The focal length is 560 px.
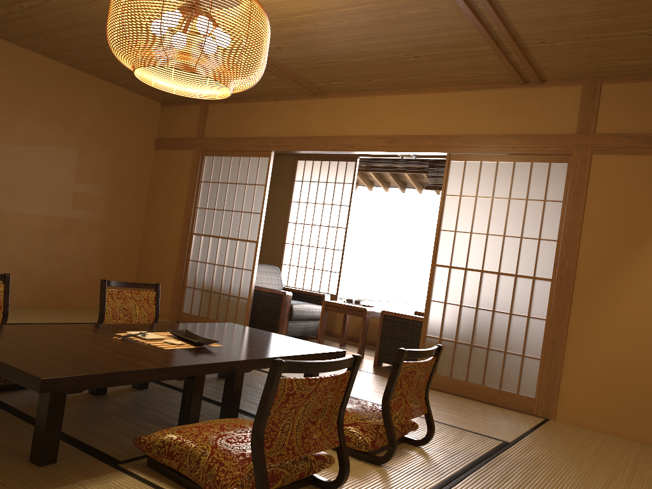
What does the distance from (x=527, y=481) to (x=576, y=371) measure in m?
1.60

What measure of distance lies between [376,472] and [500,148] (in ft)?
9.51

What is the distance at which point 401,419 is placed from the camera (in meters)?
2.65

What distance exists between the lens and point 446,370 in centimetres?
691

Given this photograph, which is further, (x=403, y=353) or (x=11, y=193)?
(x=11, y=193)

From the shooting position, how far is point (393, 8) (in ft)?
11.5

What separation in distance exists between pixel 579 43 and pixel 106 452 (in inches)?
140

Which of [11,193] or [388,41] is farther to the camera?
[11,193]

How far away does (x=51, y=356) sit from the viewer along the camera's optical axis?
2237 millimetres

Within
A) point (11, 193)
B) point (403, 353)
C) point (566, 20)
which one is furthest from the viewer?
point (11, 193)

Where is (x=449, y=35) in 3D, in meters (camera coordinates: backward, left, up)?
(-3.76, -0.82, 1.47)

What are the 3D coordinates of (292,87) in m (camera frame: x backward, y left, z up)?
(-5.40, 0.32, 1.61)

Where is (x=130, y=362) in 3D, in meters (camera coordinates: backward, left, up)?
(-2.34, 0.81, -0.44)

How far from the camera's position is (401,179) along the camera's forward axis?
848 centimetres

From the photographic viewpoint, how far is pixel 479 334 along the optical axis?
22.7ft

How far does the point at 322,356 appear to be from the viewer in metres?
3.34

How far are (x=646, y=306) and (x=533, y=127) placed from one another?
1.53 metres

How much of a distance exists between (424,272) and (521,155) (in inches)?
346

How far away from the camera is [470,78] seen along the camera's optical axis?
4.48m

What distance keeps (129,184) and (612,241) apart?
5.03m

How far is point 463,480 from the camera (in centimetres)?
255

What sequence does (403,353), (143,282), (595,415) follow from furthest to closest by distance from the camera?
(143,282), (595,415), (403,353)
